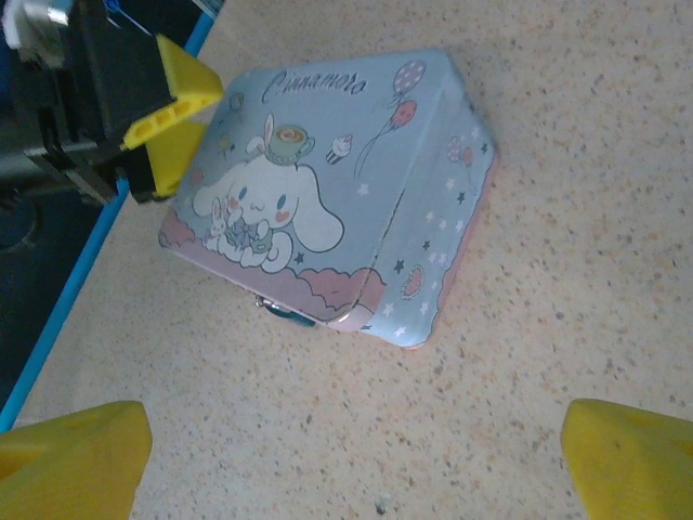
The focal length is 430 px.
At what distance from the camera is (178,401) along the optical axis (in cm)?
32.5

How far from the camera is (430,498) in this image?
195mm

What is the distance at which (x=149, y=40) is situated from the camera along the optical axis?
21.1 centimetres

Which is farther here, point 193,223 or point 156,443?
point 156,443

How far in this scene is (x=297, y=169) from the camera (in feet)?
0.70

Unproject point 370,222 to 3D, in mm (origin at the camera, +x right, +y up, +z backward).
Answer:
(9, 17, -176)

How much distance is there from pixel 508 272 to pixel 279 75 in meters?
0.17

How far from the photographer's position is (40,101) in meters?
0.20

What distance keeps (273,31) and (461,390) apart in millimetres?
410

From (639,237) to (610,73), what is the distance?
0.09m

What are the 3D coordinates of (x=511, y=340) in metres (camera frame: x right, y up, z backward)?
(0.077, -0.036, -0.199)

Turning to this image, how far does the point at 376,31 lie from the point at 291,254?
0.24m

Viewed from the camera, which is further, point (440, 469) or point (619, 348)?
point (440, 469)

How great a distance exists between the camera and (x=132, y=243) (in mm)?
463

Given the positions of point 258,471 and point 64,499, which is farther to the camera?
point 258,471

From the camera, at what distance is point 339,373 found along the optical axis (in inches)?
9.76

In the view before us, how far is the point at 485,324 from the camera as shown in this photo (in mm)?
208

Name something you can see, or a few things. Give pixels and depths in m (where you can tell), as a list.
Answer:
- tin box (325, 173): 0.200 m
- padlock (284, 312)
